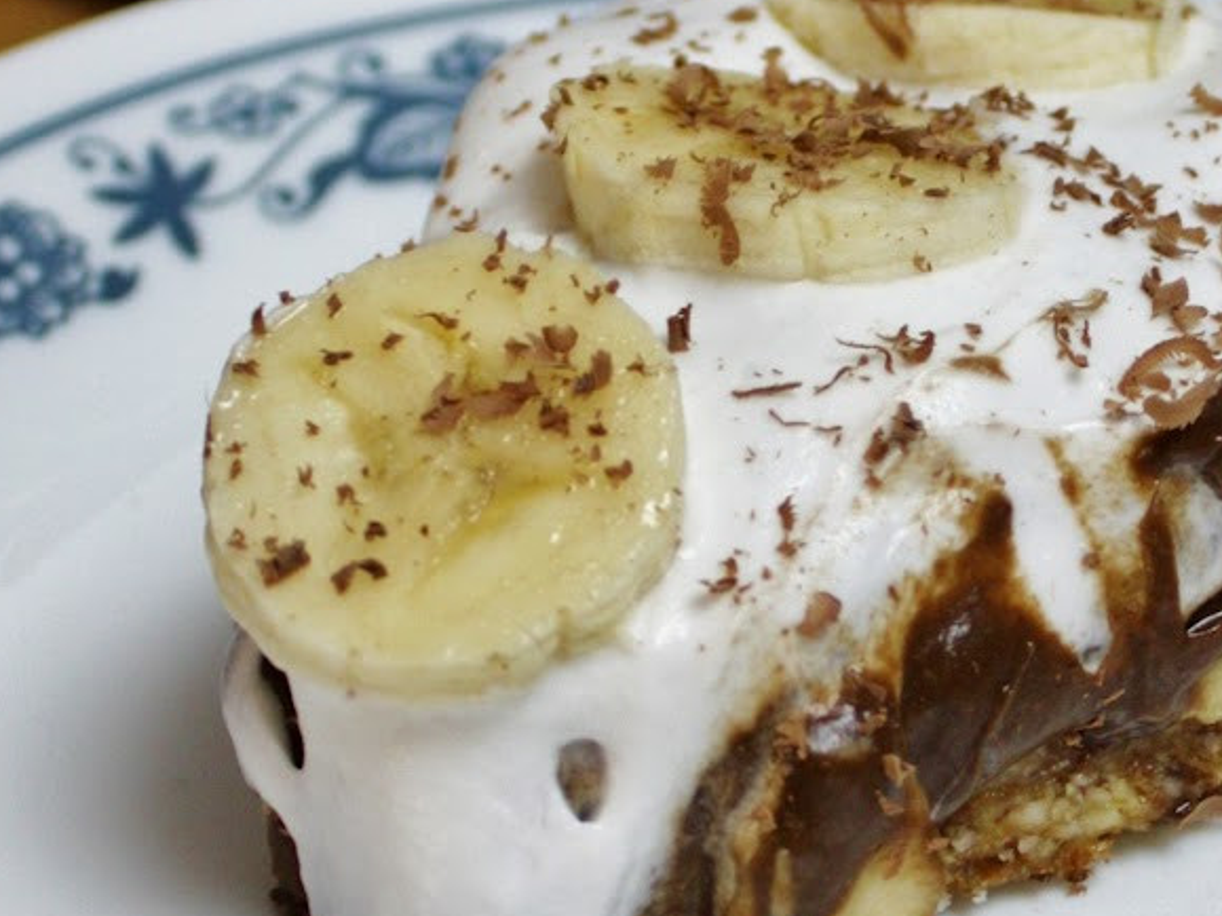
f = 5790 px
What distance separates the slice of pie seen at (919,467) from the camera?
Looks like 364 mm.
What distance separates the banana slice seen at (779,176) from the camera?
Looks like 374 mm.
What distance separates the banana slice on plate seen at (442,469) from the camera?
Looks like 355 mm.
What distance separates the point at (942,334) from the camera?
Looks like 371 mm.
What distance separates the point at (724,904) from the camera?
Looks like 357 mm.
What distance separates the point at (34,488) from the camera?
Looks like 403 mm.
